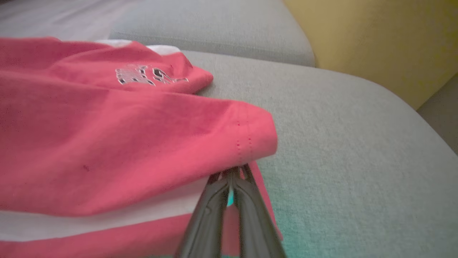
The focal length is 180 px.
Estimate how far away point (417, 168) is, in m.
0.18
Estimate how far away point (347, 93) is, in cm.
27.1
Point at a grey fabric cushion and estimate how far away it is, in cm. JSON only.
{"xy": [240, 28], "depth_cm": 43.8}
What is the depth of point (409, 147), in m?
0.20
